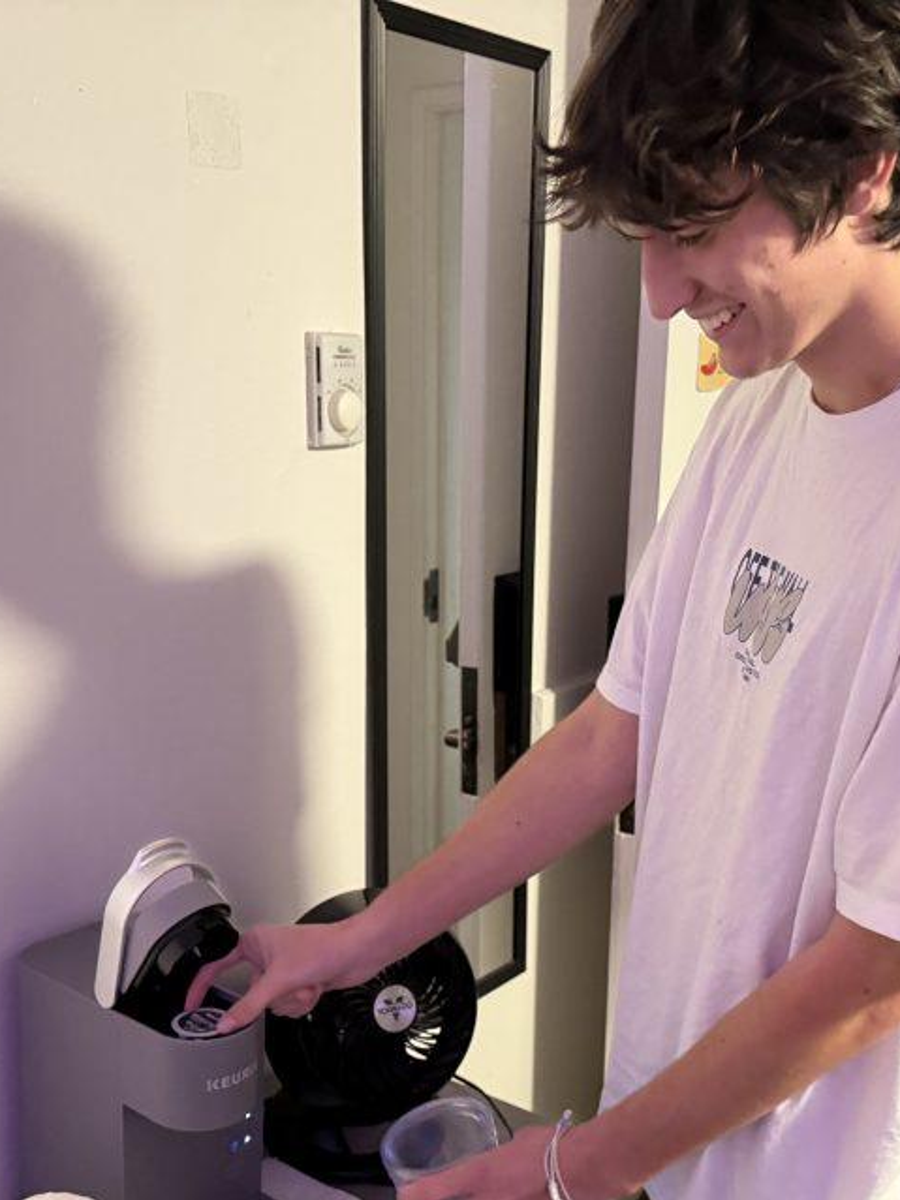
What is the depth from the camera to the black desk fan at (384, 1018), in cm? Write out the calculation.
Edges: (371, 889), (371, 1182)
True size across the line of sight ≈ 28.9 cm
Apparent size = 1182 − 889 = 293 px
Focal length ≈ 1340 px
Depth = focal length × true size / apparent size = 1340 × 28.9 / 293 = 132.2 cm
